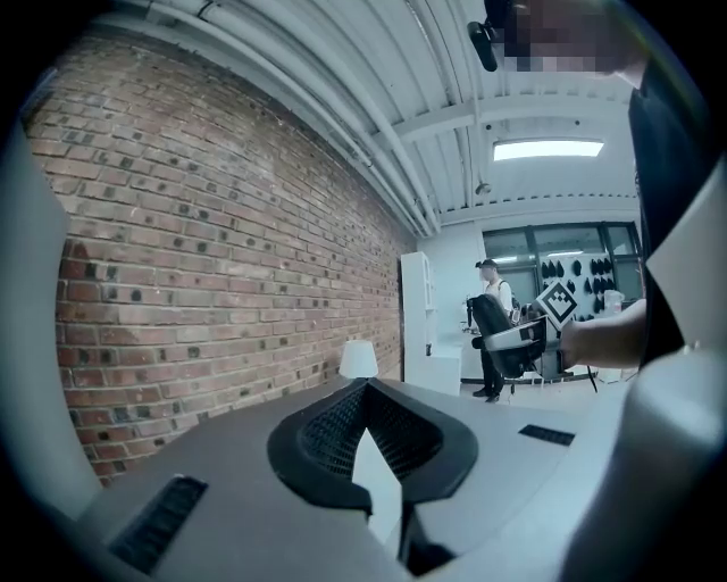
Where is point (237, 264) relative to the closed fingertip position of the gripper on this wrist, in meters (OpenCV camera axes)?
(-0.500, -0.157, 0.471)

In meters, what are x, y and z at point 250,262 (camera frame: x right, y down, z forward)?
(-0.466, -0.118, 0.628)

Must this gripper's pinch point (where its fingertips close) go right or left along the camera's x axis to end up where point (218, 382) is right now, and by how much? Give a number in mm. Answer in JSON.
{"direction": "left", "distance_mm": 528}

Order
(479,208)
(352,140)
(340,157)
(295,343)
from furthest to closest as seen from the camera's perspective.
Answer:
(479,208), (340,157), (352,140), (295,343)

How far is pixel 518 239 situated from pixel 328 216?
11.588 ft

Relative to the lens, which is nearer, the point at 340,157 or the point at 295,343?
the point at 295,343

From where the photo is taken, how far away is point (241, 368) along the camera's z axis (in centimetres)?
54.7

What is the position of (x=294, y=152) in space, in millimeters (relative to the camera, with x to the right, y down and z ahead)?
(-417, -838, 834)

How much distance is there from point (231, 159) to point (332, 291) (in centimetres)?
86.9

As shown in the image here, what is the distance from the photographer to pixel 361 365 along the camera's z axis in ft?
2.78

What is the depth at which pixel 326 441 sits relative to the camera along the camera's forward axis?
0.219ft

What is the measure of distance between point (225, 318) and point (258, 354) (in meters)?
0.20

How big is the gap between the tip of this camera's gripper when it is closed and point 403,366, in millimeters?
2156

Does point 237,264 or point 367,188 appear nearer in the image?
point 237,264

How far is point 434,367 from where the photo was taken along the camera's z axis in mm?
1711

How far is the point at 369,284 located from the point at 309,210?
77.2 centimetres

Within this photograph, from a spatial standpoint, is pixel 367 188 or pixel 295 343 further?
pixel 367 188

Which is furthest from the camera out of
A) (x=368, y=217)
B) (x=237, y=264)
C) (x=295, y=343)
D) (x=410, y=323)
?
(x=410, y=323)

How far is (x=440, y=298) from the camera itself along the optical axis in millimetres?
2778

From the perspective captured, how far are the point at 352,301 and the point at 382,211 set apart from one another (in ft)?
4.01

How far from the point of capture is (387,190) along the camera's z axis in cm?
172.4

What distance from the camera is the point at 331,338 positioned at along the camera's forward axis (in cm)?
100.2

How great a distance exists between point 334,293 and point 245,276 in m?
0.55

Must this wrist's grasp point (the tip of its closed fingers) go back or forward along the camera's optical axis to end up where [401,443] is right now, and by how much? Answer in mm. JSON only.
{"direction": "back", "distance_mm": 40}

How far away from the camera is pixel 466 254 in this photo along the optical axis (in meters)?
2.68

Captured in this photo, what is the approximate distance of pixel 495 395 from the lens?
5.871ft

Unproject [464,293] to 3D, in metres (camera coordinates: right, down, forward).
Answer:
(1.673, 0.053, 2.614)
